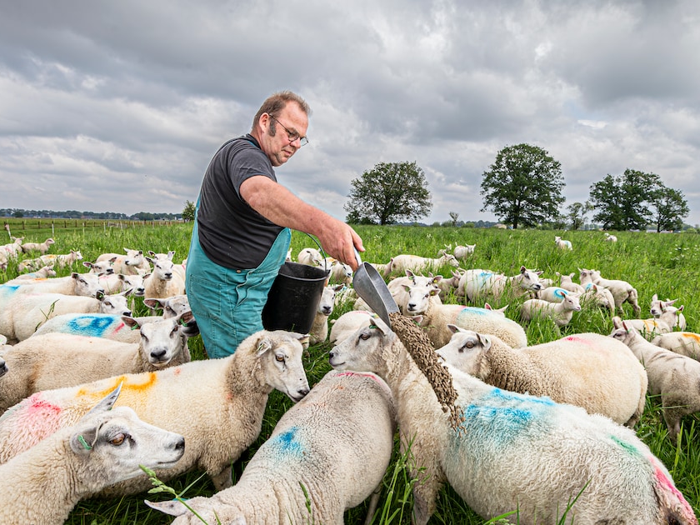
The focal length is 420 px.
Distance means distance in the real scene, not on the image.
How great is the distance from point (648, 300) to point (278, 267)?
731 cm

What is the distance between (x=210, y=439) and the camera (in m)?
2.97

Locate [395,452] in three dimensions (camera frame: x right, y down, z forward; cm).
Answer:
(34, 139, 305)

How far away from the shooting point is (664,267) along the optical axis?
10659mm

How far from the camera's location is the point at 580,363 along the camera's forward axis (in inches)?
137

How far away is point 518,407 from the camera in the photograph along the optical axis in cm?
238

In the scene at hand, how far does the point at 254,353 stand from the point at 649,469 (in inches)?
98.6

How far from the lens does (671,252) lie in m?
12.4

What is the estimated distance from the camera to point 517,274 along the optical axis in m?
9.03

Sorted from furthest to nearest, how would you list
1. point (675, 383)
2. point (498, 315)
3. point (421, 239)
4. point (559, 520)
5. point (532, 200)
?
point (532, 200) → point (421, 239) → point (498, 315) → point (675, 383) → point (559, 520)

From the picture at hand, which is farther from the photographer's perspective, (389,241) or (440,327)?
(389,241)

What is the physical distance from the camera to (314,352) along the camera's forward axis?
4986 millimetres

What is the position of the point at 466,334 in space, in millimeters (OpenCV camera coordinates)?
(1034, 639, 3679)

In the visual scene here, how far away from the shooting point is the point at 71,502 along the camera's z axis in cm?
227

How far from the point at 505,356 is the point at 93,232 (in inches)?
710

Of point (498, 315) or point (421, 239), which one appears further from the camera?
point (421, 239)

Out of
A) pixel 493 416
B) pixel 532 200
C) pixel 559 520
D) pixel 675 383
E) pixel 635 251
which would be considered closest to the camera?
pixel 559 520

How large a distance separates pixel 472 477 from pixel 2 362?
3340 mm

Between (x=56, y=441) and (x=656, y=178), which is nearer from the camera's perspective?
(x=56, y=441)

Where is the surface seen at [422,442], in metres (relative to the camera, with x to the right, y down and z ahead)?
(0.47, 1.17, 2.72)

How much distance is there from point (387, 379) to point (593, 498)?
5.38 ft

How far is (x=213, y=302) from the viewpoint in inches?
145

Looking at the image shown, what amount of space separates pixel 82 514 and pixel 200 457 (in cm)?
70
